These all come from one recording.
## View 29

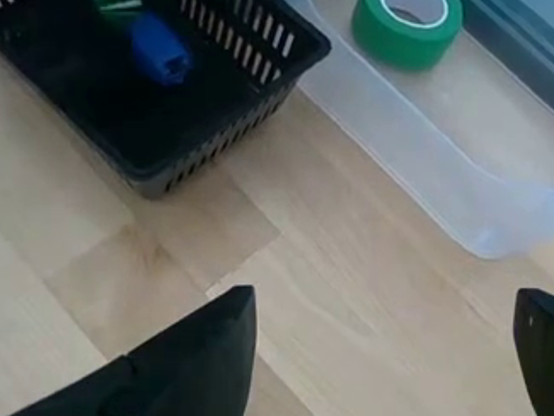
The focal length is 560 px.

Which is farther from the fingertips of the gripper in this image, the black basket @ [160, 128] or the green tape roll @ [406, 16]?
the green tape roll

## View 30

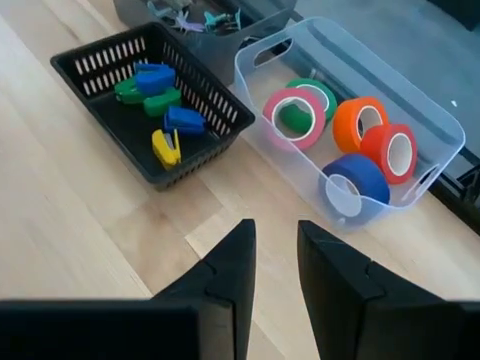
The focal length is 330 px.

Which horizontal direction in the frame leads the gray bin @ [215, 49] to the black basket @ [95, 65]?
left

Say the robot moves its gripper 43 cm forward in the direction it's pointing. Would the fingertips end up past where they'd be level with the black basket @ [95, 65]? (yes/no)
yes

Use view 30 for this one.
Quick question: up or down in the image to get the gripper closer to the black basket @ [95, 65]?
up

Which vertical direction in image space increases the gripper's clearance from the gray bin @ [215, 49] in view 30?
down

